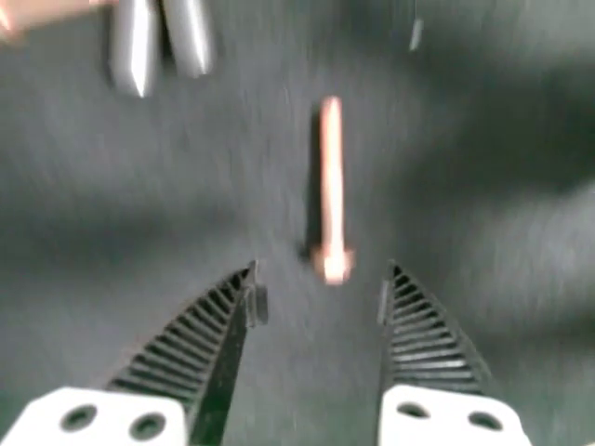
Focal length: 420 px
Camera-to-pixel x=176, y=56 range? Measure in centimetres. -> 16.6 cm
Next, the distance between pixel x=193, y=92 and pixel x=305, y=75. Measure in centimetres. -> 4.7 cm
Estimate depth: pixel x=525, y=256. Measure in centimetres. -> 18.8 cm
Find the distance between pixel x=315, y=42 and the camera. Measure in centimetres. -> 16.8 cm
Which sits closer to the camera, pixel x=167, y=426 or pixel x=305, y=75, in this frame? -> Pixel x=167, y=426
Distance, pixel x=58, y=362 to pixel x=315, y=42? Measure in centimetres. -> 19.8 cm
